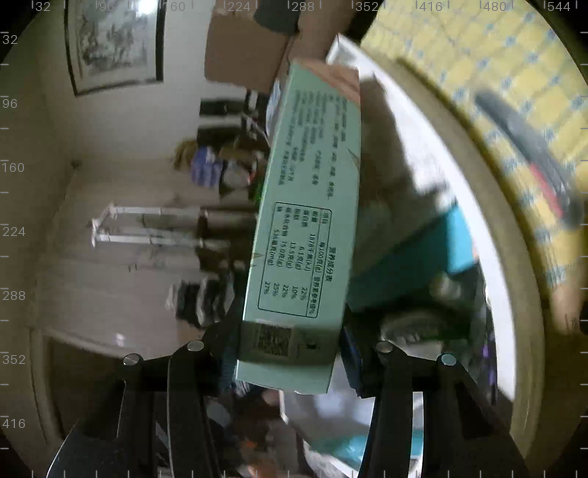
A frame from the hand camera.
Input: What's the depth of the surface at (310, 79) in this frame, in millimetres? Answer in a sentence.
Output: The image puts the surface at (310, 79) at a depth of 119 millimeters.
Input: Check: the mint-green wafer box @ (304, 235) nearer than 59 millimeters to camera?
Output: No
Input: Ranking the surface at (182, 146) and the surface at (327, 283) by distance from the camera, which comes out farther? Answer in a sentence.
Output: Between the surface at (182, 146) and the surface at (327, 283), the more distant from the lens is the surface at (182, 146).
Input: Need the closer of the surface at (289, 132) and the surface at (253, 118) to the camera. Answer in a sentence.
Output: From the camera's viewpoint, the closer of the surface at (289, 132) and the surface at (253, 118) is the surface at (289, 132).
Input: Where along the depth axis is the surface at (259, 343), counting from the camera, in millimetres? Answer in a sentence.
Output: The estimated depth of the surface at (259, 343) from the camera is 93 millimeters.
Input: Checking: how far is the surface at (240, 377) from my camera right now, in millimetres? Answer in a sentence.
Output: Seen from the camera, the surface at (240, 377) lies at a depth of 90 millimeters.
